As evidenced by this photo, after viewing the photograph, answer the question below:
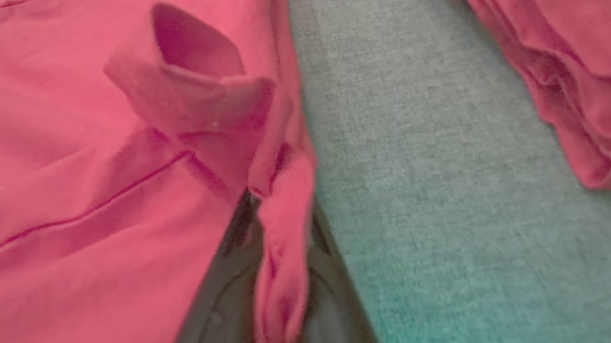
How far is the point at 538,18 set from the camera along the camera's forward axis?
0.133 meters

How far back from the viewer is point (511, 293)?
0.370ft

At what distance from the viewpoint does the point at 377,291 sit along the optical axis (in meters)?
0.115

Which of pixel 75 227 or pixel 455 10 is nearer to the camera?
pixel 75 227

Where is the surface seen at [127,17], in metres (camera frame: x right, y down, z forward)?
(-0.088, -0.077, 0.194)

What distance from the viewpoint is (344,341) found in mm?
62

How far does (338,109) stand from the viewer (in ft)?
0.493

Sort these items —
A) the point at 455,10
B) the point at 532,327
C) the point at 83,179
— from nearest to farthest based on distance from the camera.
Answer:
the point at 532,327, the point at 83,179, the point at 455,10

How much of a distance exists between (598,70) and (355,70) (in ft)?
0.250

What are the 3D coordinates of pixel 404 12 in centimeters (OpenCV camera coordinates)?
(4.2, -6.8, 17.6)

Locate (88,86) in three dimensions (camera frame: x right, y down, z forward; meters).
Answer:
(-0.092, -0.036, 0.165)

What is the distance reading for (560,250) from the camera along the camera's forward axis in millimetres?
117

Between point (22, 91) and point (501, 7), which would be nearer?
point (501, 7)

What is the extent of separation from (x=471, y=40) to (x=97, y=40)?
0.165 metres

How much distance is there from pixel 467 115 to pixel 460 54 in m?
0.030

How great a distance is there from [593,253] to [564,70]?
0.179ft

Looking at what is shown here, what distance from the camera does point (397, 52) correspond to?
16.3 cm

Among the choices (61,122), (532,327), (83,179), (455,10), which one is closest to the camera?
(532,327)

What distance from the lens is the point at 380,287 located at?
0.381 feet

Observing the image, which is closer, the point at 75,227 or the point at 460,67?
the point at 75,227

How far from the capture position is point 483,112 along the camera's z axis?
143 mm
